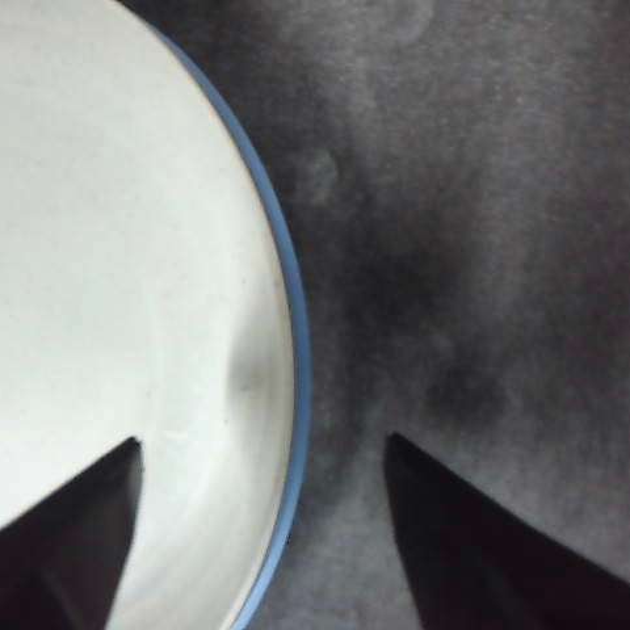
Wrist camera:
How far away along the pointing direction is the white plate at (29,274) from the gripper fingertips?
5.6 centimetres
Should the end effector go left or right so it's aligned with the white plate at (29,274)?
Left
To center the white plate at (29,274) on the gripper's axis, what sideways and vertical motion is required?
6.6 centimetres left, 2.2 centimetres up
